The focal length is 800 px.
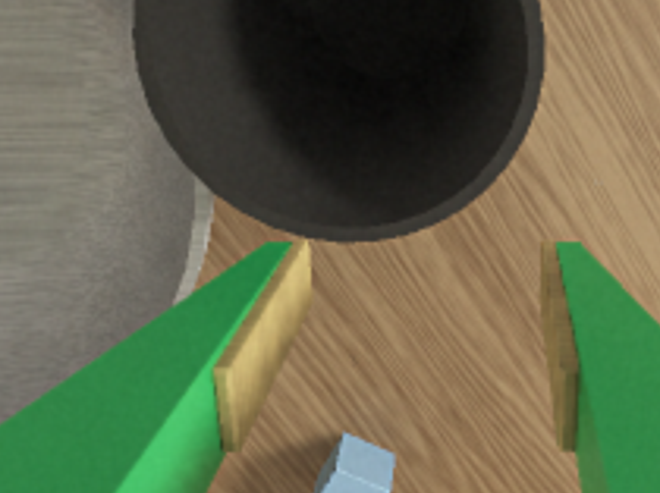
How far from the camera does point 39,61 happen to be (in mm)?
242

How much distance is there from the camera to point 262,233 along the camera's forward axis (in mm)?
257

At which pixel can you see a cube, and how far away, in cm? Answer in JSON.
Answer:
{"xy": [353, 485], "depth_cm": 26.5}

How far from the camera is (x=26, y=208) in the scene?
26.0cm

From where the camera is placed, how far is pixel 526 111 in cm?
13.8

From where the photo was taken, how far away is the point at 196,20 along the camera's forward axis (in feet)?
0.52

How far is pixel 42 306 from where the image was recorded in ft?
0.84

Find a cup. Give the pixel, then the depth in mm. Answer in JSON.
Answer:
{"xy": [337, 39], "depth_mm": 226}
